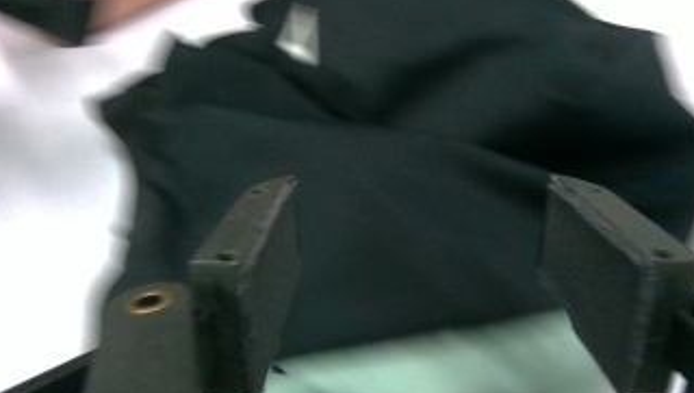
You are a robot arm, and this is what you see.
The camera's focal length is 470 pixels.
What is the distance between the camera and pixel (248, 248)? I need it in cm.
7.6 centimetres
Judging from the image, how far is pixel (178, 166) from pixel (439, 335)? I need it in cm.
14.6 centimetres
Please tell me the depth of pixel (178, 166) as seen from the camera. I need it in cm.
23.3 centimetres
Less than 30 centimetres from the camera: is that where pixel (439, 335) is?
Yes
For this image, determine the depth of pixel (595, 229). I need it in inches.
3.1 inches
